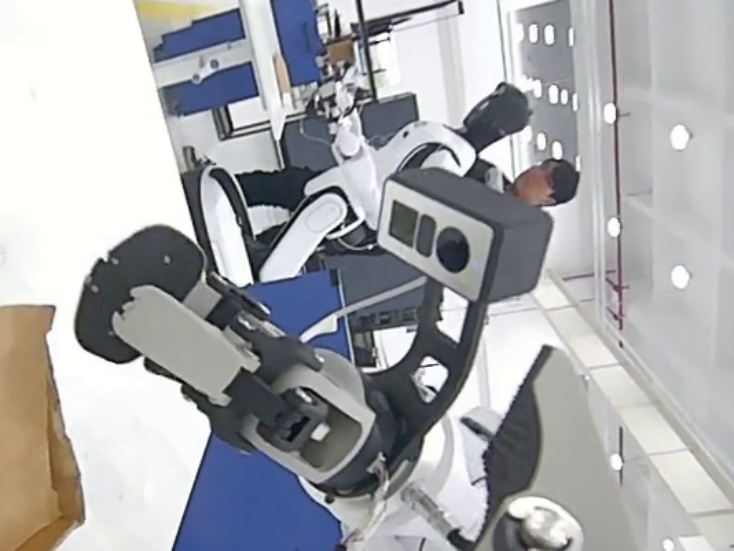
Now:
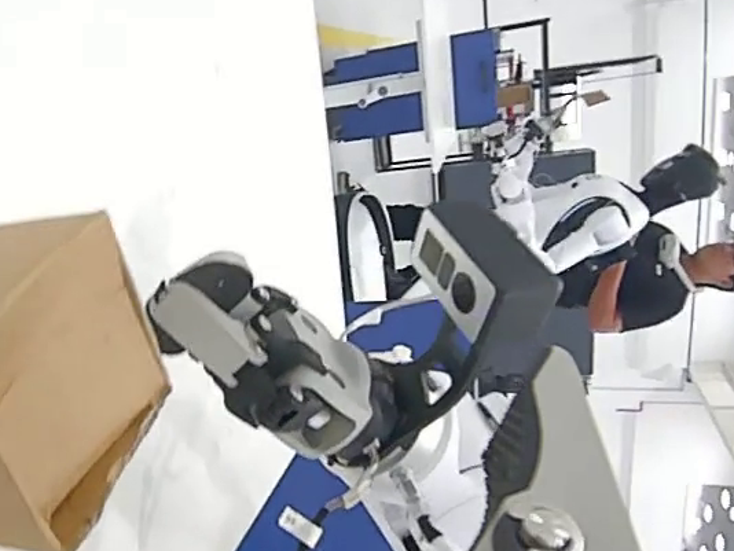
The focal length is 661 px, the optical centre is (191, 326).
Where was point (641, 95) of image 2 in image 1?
[447, 37]
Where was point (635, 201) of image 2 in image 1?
[461, 142]
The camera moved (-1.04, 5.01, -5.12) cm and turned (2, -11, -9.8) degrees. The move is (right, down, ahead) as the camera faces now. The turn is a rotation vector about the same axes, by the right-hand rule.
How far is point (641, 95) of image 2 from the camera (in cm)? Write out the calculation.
Same point in image 1: (447, 37)
Lens distortion: too large to triangulate
Depth ~ 540.0 cm
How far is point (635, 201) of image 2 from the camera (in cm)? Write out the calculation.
Same point in image 1: (461, 142)
Lens distortion: too large to triangulate
Depth ~ 222.4 cm
